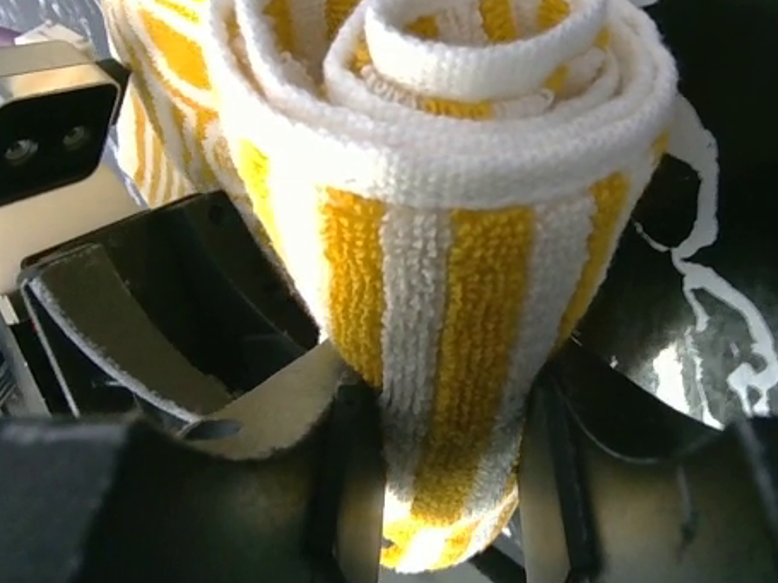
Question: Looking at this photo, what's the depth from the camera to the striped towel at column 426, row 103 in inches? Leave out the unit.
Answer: 3.1

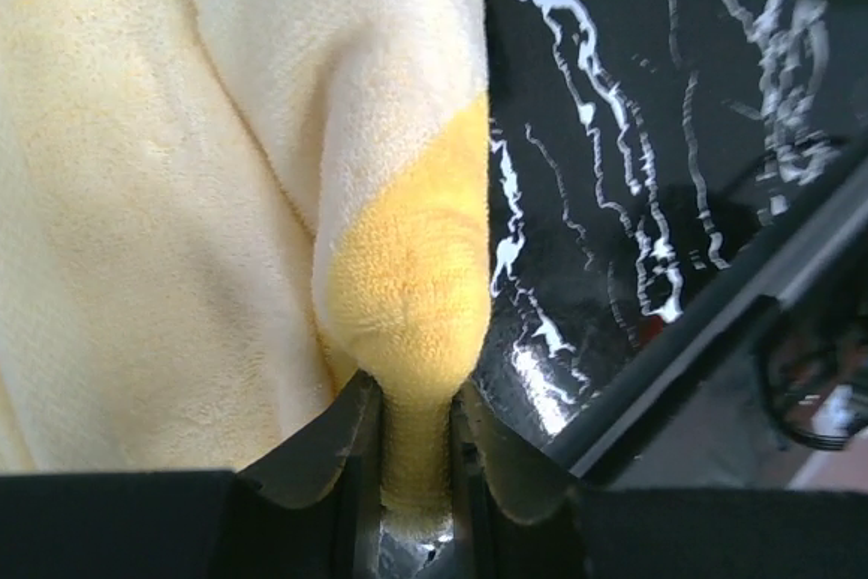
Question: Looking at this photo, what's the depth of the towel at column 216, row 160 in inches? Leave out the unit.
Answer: 5.6

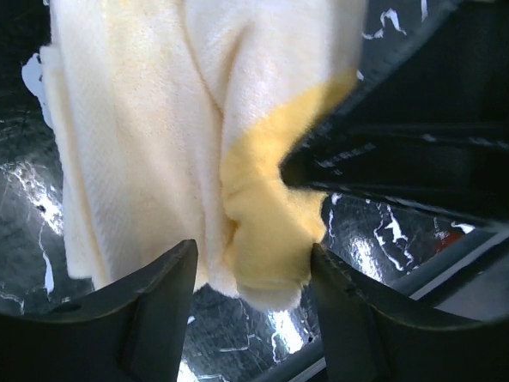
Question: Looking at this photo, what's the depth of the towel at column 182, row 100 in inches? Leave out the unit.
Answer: 5.4

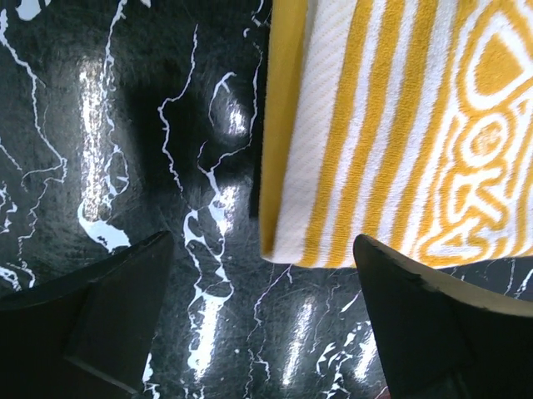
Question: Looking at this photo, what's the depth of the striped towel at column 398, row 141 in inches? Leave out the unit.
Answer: 6.4

